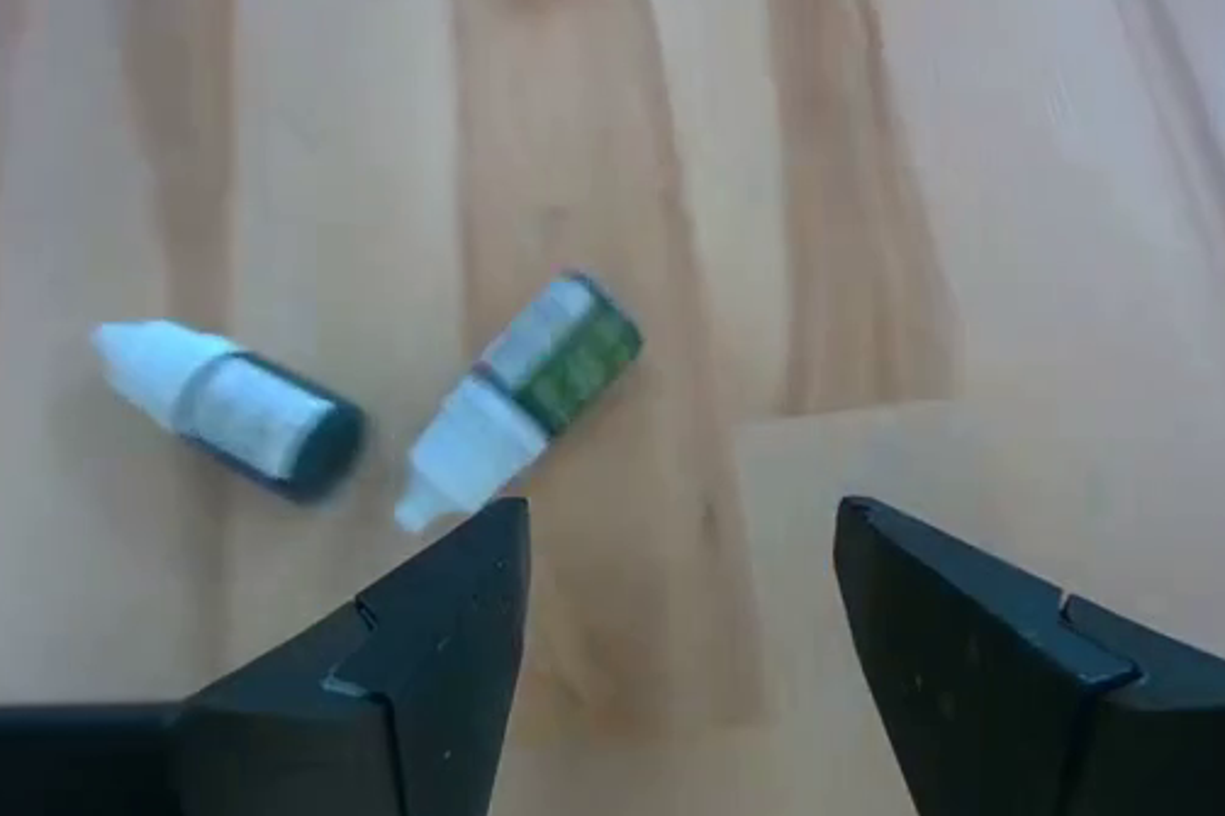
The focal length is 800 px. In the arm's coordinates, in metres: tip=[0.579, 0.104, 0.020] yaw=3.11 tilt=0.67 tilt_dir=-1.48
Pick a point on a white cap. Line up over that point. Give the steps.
White cap: pixel (154, 351)
Going straight down, the gripper lands at: (702, 563)
Offset right in the image ≈ -0.088 m
Offset up in the image ≈ 0.032 m
Image right, in the arm's axes = (cos(yaw), sin(yaw)) = (cos(3.11), sin(3.11)) = (-1.000, 0.032)
Image up, in the arm's axes = (-sin(yaw), cos(yaw)) = (-0.032, -1.000)
Move = offset right × image right + offset up × image up = -0.088 × (-1.000, 0.032) + 0.032 × (-0.032, -1.000) = (0.087, -0.035) m
Goal = tip + move = (0.579, 0.104) + (0.087, -0.035) = (0.666, 0.069) m
Length of the move = √(0.087² + (-0.035)²) = 0.094 m
Lined up before moving (within 0.02 m)? 0.094 ≥ 0.02, so no
